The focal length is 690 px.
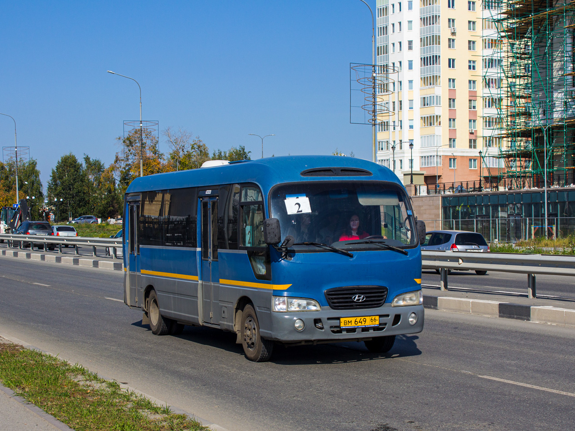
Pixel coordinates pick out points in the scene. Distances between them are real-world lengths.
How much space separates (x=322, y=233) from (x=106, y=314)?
7.29 m

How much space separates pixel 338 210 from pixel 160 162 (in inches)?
2271

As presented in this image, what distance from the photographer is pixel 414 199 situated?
59037mm

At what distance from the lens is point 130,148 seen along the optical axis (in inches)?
2429

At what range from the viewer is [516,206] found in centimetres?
4871

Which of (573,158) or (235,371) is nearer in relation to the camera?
(235,371)

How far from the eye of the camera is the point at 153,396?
7.04 meters

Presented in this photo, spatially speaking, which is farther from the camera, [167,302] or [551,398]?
[167,302]

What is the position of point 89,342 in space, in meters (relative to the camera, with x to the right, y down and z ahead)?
(-3.07, 1.96, 10.66)

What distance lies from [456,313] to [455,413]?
25.0ft

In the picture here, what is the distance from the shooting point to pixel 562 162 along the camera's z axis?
5062 centimetres

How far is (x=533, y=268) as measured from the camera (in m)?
14.2

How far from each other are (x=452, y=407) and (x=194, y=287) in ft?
15.7

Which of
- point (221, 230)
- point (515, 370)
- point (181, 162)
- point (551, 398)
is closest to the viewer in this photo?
point (551, 398)

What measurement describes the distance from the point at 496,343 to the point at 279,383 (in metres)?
3.90

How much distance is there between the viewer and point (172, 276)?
35.3ft

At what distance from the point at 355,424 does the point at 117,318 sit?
8477mm

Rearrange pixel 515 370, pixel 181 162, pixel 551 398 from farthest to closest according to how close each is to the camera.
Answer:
pixel 181 162 → pixel 515 370 → pixel 551 398

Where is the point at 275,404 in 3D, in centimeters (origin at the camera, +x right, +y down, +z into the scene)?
(-11, 183, 664)

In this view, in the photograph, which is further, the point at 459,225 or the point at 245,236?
the point at 459,225

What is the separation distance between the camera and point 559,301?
14.2 m

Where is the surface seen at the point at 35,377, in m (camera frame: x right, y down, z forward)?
(-2.69, 1.73, 7.38)

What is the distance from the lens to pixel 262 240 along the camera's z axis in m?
8.45
